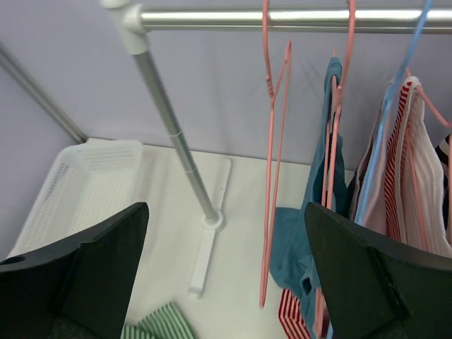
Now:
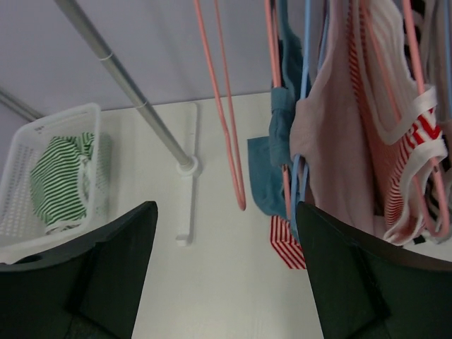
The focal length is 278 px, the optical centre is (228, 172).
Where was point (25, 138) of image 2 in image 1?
[68, 158]
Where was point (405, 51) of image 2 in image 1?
[444, 205]
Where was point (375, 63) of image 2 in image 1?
[412, 196]
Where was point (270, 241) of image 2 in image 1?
[278, 315]
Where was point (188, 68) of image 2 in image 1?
[231, 129]
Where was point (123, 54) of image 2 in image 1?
[176, 106]
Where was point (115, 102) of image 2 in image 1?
[156, 140]
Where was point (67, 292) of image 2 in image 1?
on the gripper
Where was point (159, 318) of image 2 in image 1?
out of view
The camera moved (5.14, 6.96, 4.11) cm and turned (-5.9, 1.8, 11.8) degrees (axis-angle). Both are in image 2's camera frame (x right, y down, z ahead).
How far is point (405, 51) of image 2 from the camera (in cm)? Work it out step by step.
In image 1: (444, 205)
Lens distortion: small
Corrected for the turn = (444, 205) rotated by (5.9, -1.8, -11.8) degrees = (430, 133)
Disparity in y = 133 - 51 = 82 px
Pixels from centre = 133 - 172 = -39 px
Depth = (focal length * move down - pixels from centre * move ahead) / disparity = (278 * 6.96 - (-39) * 4.11) / 82 = (1934.88 - (-160.29)) / 82 = 2095.17 / 82 = 25.6 cm
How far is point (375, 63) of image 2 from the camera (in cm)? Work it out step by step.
In image 1: (412, 196)
Lens distortion: small
Corrected for the turn = (412, 196) rotated by (5.9, -1.8, -11.8) degrees = (398, 131)
Disparity in y = 131 - 63 = 68 px
Pixels from centre = 131 - 172 = -41 px
Depth = (focal length * move down - pixels from centre * move ahead) / disparity = (278 * 6.96 - (-41) * 4.11) / 68 = (1934.88 - (-168.51)) / 68 = 2103.39 / 68 = 30.9 cm
